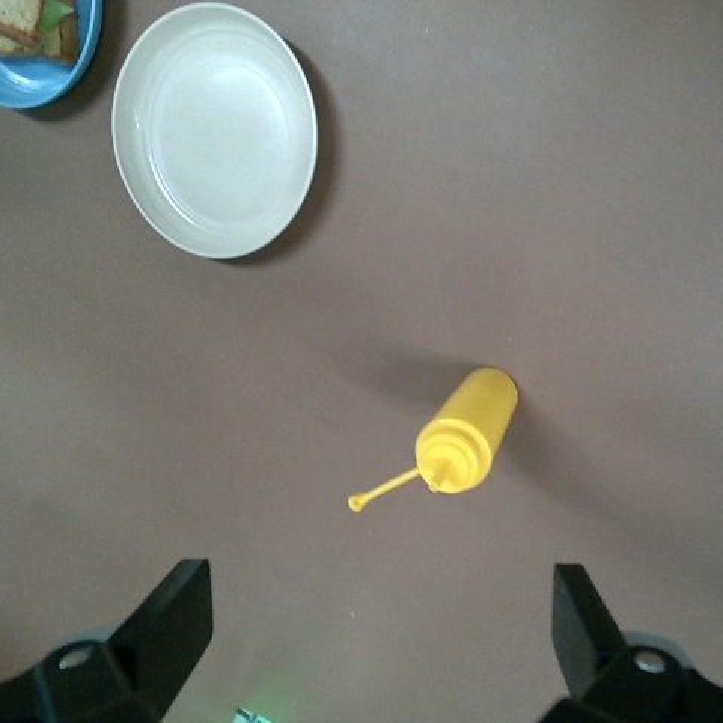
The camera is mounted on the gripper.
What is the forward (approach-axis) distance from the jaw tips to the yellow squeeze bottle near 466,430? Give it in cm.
18.7 centimeters in the pointing direction.
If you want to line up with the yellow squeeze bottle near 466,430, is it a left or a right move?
Looks like right.
